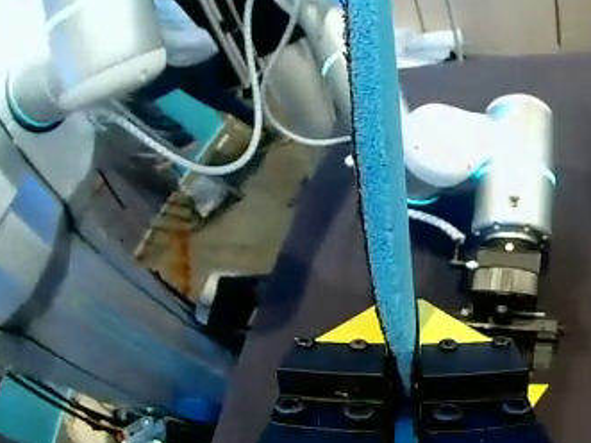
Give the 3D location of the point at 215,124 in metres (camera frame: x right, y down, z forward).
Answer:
(-0.645, -0.716, 2.805)

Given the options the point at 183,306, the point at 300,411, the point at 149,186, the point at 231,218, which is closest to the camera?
the point at 300,411

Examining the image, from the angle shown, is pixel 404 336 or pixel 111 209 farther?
pixel 111 209

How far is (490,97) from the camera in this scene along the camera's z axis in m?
0.645

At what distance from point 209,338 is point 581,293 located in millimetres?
865

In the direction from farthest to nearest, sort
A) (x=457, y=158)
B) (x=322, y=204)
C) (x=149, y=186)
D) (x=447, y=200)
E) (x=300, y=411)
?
1. (x=149, y=186)
2. (x=322, y=204)
3. (x=447, y=200)
4. (x=457, y=158)
5. (x=300, y=411)

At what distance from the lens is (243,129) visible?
2.683m

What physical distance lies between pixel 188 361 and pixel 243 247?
1090 mm

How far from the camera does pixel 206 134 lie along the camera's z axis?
2.747m

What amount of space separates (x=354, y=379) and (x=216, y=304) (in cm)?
120.0

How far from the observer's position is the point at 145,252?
91.01 inches

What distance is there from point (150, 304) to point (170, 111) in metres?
1.963

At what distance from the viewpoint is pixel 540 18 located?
4.481 ft

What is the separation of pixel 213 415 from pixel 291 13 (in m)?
0.902

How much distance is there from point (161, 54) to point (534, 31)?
190.6 centimetres

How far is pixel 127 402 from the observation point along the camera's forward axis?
2.495 ft

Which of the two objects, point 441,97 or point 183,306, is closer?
point 441,97

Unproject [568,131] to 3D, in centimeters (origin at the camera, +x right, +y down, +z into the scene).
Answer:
(45.9, -14.6, 50.2)

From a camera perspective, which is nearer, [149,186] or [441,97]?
[441,97]

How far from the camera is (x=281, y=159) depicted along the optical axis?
2223 millimetres

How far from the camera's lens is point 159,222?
2446 mm

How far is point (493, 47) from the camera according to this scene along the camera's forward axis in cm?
167.7

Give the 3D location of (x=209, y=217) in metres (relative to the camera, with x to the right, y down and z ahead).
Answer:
(-0.510, -0.015, 2.189)
